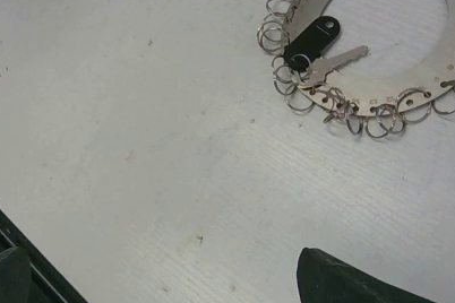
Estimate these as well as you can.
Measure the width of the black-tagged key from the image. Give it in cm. 2.3 centimeters
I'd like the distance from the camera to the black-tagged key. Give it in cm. 33.0 centimeters
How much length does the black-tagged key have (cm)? 4.9 centimeters
